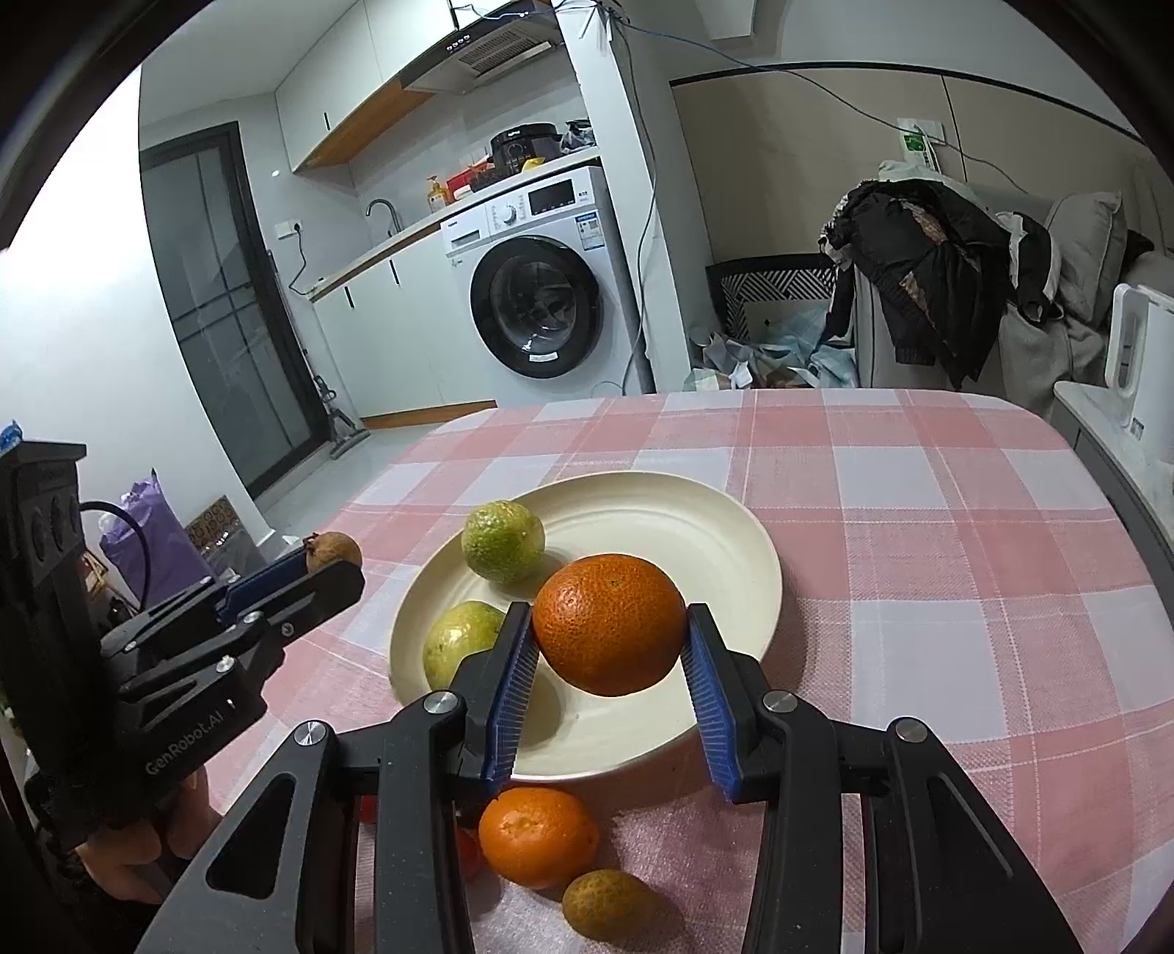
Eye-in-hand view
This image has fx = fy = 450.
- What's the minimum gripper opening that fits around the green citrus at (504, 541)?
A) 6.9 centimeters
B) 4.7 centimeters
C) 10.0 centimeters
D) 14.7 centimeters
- B
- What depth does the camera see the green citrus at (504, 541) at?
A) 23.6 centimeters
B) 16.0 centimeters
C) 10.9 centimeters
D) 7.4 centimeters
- A
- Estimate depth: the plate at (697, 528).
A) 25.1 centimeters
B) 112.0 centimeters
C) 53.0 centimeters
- A
